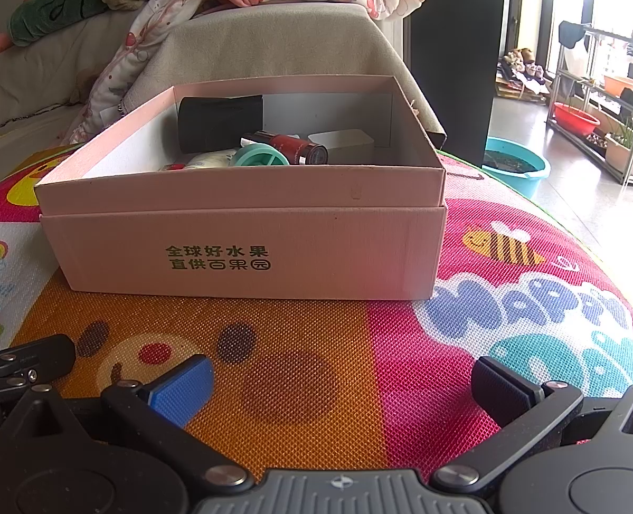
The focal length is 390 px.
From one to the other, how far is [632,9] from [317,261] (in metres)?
2.840

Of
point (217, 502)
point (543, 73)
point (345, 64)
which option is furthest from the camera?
point (543, 73)

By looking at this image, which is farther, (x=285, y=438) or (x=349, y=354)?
(x=349, y=354)

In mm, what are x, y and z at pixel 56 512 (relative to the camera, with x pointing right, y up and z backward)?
(-40, -38, -40)

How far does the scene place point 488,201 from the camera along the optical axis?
260 mm

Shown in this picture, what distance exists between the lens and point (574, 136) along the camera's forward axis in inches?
77.68

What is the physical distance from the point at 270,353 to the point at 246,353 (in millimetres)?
10

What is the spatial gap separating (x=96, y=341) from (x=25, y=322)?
0.196ft

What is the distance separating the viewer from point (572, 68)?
1.934m

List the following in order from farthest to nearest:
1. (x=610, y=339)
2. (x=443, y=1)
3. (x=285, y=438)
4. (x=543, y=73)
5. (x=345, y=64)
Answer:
(x=543, y=73) → (x=443, y=1) → (x=345, y=64) → (x=610, y=339) → (x=285, y=438)

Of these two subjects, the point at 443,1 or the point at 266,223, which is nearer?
the point at 266,223

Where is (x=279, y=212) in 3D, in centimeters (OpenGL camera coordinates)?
(-1.5, 1.8, -15.7)

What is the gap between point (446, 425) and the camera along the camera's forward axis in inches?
5.09

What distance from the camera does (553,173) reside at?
63.51 inches

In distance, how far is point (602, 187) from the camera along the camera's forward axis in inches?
59.47

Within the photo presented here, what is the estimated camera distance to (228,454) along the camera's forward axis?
125 mm

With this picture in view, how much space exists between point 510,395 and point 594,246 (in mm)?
1414

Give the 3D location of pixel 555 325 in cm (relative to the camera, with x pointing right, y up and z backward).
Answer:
(11.5, -3.3, -16.4)

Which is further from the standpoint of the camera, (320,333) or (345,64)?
(345,64)

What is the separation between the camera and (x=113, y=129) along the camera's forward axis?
22.9 centimetres

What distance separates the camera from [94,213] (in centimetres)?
16.2

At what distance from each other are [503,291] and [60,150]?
518 mm

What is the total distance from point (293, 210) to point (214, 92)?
0.701 feet
